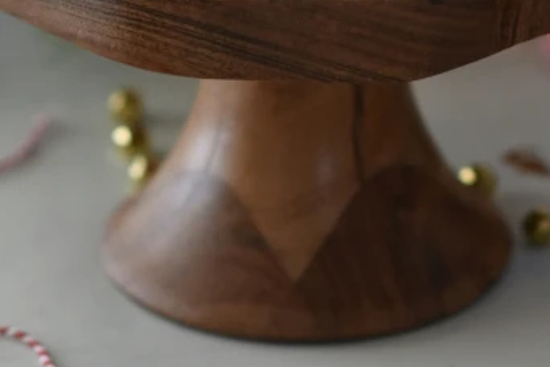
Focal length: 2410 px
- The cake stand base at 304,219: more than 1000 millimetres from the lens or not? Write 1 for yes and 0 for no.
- 0
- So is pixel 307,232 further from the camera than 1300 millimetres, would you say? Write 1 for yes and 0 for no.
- 0
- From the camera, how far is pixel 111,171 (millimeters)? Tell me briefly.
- 887 millimetres.
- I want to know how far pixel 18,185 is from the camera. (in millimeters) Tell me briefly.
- That's 874 millimetres.
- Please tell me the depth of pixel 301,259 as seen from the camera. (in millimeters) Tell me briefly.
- It's about 795 millimetres away.
